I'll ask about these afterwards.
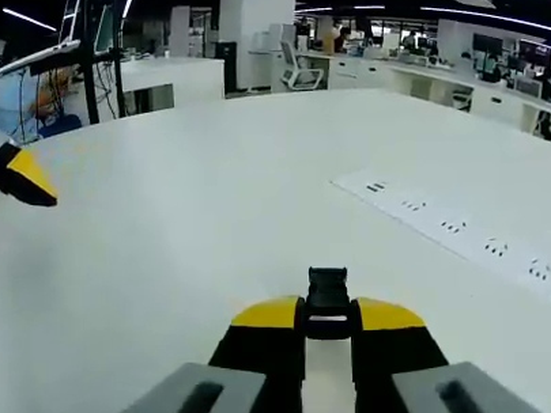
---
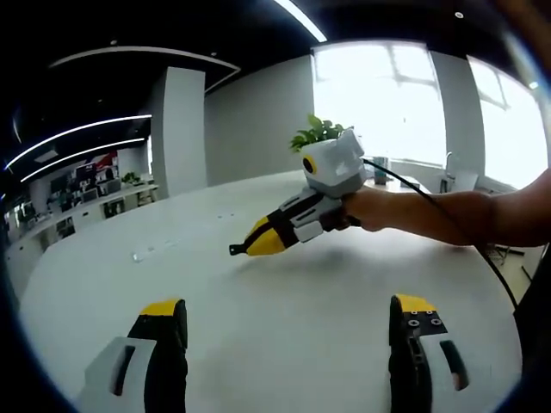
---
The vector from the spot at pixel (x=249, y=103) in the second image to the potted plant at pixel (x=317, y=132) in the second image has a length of 2427 millimeters.
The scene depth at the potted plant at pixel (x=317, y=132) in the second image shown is 868 millimeters.
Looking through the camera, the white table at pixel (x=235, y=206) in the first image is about 237 millimeters away.
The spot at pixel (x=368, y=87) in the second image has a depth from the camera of 1762 millimeters.
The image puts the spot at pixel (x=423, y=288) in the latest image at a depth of 163 millimeters.
